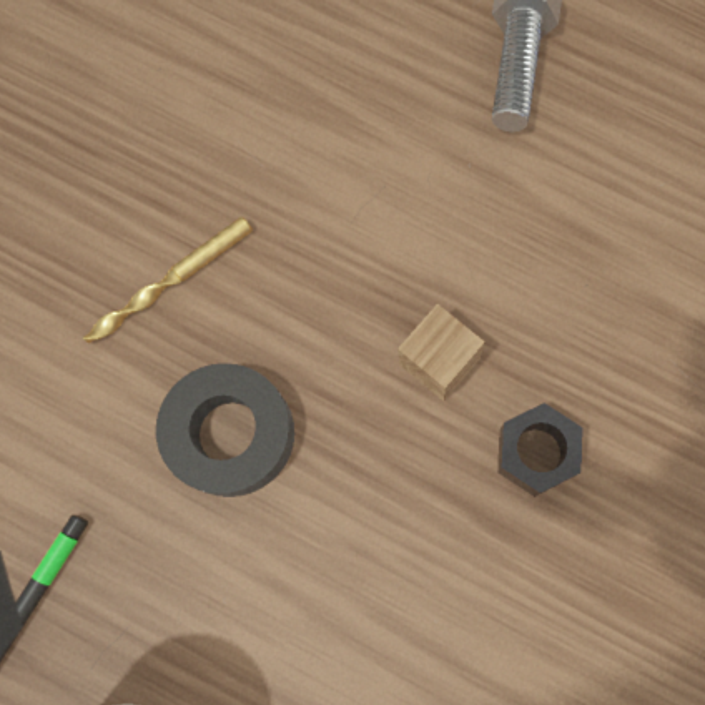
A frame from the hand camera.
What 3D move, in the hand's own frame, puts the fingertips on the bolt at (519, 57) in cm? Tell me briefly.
I'd say 5.1 cm to the right, 7.6 cm up and 37.6 cm forward.
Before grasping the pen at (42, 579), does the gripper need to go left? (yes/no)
yes
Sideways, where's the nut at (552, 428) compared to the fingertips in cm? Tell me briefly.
Close to 6.3 cm to the right.
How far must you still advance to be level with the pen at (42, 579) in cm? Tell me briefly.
Something like 24.7 cm.
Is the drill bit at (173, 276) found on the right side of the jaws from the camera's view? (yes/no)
no
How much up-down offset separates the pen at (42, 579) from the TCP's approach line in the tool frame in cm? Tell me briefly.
15.7 cm down in the tool frame.
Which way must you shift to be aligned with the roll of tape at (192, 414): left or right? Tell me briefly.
left
